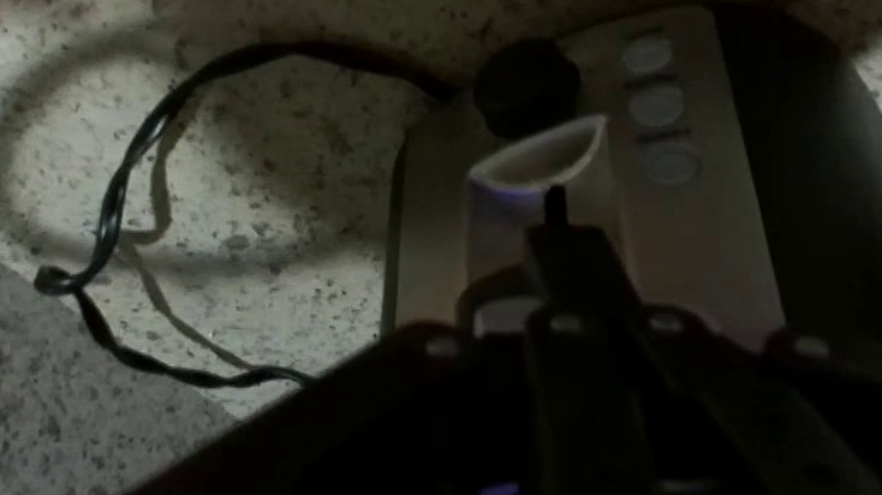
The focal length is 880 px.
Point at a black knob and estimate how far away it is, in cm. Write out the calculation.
Pixel: (525, 79)
Endpoints: (480, 111), (574, 63)
Size in the image = √((574 - 480)² + (111 - 63)²) = 106 px
True size ≈ 2.8 cm
Distance = focal length × true size / size in the image = 880 × 2.8 / 106 = 23.2 cm
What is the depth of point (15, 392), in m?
0.36
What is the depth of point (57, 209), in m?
0.35
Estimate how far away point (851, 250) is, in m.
0.19
